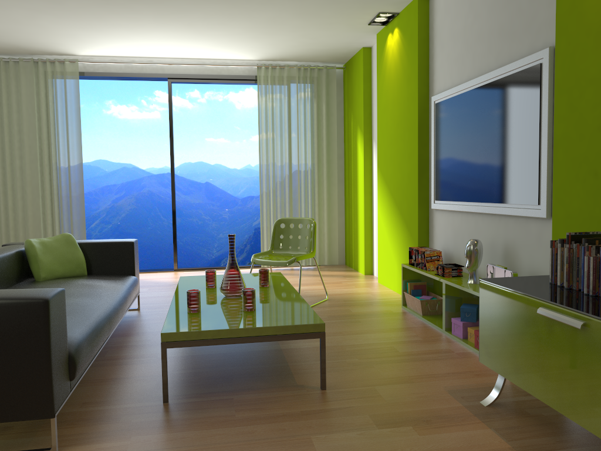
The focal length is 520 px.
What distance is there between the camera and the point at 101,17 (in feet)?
15.8

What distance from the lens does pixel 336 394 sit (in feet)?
8.52

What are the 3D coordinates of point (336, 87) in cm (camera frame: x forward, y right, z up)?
(684, 47, 181)

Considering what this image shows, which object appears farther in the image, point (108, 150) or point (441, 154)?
point (108, 150)

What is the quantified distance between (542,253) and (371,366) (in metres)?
1.18

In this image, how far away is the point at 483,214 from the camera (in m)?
3.63

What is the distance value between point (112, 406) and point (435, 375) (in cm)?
167

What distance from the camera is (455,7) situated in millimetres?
3947

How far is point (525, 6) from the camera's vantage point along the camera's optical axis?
3088 mm

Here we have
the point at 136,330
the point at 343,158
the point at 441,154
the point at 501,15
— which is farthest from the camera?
the point at 343,158

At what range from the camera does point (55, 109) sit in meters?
6.18

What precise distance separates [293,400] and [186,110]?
1097 centimetres

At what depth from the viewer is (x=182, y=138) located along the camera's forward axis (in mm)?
12543

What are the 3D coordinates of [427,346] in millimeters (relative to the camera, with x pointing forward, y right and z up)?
(3350, 818, -780)

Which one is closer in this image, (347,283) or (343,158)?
(347,283)

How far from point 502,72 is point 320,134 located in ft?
11.8

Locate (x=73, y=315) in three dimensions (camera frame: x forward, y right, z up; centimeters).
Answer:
(282, -123, -49)

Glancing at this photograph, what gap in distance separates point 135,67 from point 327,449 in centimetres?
561

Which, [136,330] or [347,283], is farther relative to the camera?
[347,283]

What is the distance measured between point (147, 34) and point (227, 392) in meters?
4.08

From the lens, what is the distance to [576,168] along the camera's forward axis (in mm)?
2555

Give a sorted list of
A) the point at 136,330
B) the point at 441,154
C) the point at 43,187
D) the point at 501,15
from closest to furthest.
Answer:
1. the point at 501,15
2. the point at 136,330
3. the point at 441,154
4. the point at 43,187

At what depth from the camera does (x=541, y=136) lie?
2.94 meters
